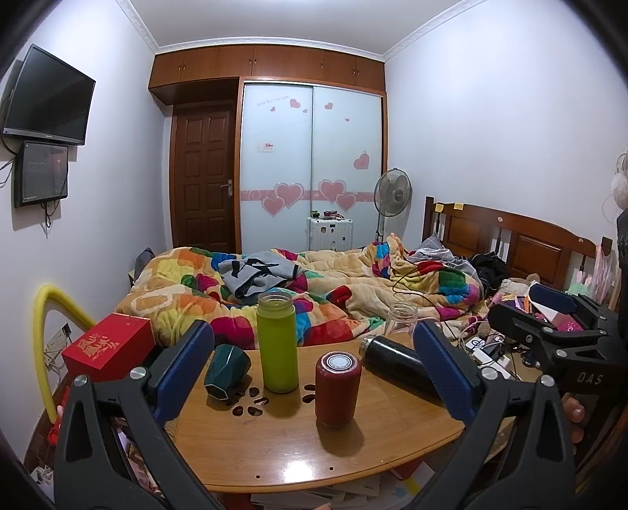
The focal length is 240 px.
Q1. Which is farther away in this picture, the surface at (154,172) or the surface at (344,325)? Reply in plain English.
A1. I'd go with the surface at (154,172).

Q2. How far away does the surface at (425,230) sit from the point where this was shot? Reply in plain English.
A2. I'd say 1.85 metres.

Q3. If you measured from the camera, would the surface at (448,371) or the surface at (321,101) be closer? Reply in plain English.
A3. The surface at (448,371) is closer to the camera.

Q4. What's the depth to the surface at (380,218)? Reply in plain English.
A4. Close to 2.33 metres.

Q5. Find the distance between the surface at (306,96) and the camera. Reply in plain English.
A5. Maybe 2.08 metres.

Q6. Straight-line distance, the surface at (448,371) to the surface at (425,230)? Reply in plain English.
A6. Estimated: 1.98 metres.

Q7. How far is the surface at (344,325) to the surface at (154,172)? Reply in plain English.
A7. 2.68 metres

